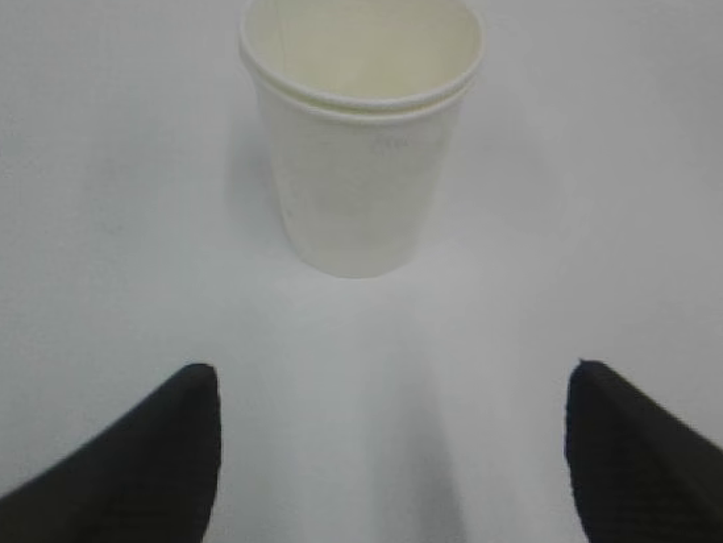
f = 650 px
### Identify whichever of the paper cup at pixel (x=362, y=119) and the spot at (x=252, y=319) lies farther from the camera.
My answer is the spot at (x=252, y=319).

